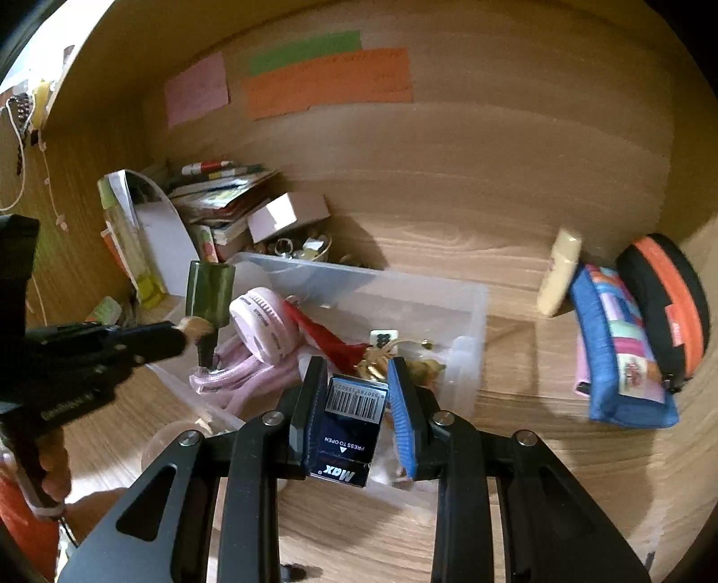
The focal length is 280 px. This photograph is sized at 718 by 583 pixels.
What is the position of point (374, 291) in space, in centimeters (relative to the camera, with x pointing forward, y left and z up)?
(24.1, -1.8, 0.7)

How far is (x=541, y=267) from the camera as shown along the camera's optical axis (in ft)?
0.904

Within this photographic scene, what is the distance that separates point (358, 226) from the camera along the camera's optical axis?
13.33 inches

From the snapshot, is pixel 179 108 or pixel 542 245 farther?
pixel 179 108

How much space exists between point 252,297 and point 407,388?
147 mm

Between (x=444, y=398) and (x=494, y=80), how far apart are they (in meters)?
0.295

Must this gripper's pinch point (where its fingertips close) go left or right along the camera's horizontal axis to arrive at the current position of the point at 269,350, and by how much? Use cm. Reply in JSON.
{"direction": "left", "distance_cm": 6.4}

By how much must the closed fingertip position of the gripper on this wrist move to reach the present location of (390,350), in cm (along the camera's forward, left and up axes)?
(10.3, -3.0, -0.7)

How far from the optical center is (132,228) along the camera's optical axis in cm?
29.7

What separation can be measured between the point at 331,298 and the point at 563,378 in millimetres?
243

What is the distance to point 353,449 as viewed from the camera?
0.103m

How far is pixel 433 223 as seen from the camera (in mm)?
301

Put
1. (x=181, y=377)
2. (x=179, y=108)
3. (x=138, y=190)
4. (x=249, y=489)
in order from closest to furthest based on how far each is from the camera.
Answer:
(x=249, y=489)
(x=181, y=377)
(x=138, y=190)
(x=179, y=108)

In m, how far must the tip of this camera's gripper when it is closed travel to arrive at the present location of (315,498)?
0.111

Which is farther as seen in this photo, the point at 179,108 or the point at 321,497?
the point at 179,108

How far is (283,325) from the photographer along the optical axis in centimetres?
20.0

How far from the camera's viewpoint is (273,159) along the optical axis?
0.316m

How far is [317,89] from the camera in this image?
0.242 meters

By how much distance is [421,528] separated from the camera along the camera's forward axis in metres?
0.133

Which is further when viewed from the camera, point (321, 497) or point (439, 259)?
point (439, 259)

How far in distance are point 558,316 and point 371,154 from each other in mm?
283

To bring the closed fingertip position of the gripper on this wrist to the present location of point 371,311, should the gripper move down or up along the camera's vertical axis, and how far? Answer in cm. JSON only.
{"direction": "up", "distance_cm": 2.5}

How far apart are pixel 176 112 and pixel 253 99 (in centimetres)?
16.7

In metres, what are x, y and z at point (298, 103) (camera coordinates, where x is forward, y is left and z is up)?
(0.259, 0.065, 0.226)

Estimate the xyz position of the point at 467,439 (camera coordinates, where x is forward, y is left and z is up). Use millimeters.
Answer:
(67, -32, -40)

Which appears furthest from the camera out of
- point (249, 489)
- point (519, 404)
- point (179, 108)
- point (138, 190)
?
point (179, 108)

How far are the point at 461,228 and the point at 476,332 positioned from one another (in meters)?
0.166
